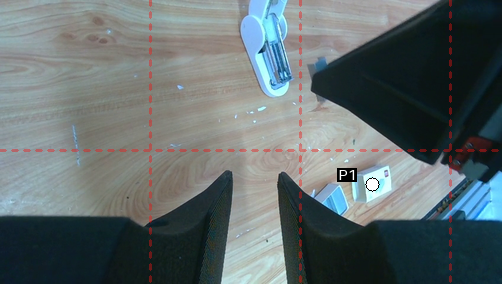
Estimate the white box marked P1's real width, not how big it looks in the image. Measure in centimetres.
It's about 3.4 cm across.

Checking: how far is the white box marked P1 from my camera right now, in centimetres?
I'd say 27.9 cm.

